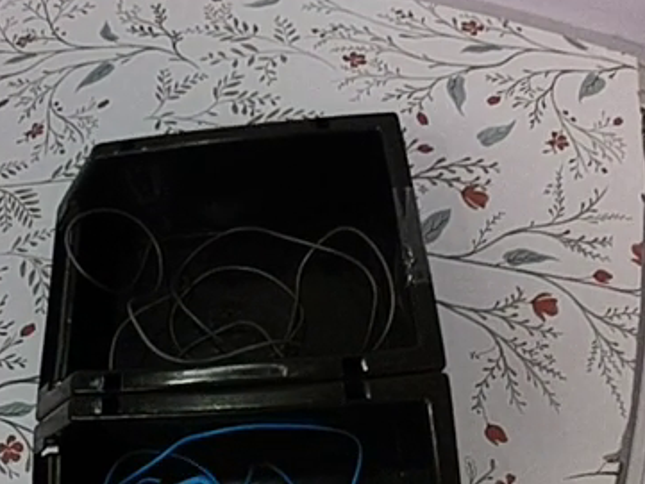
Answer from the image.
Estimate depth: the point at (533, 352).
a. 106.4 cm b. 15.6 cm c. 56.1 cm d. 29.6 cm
d. 29.6 cm
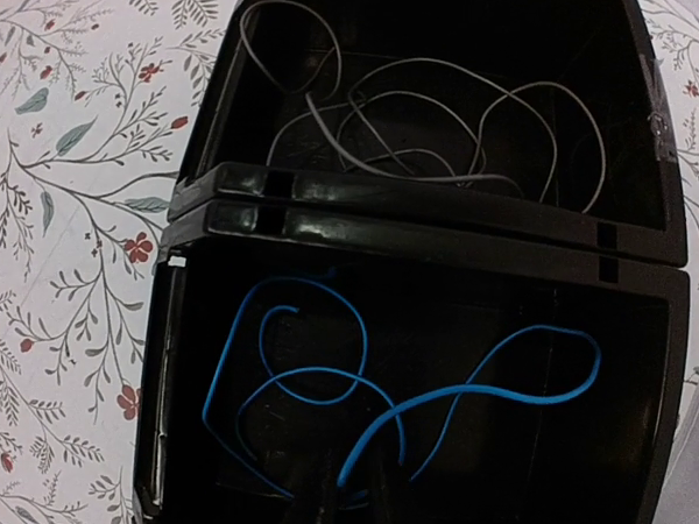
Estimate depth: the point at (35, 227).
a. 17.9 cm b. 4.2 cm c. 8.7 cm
a. 17.9 cm
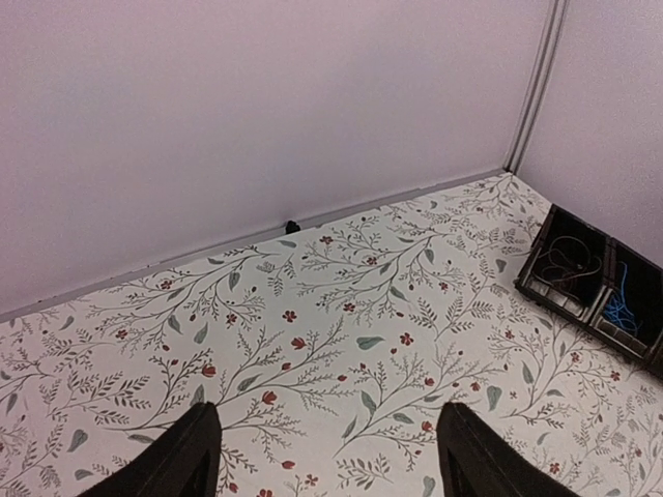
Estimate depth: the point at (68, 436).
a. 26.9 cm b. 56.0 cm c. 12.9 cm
a. 26.9 cm
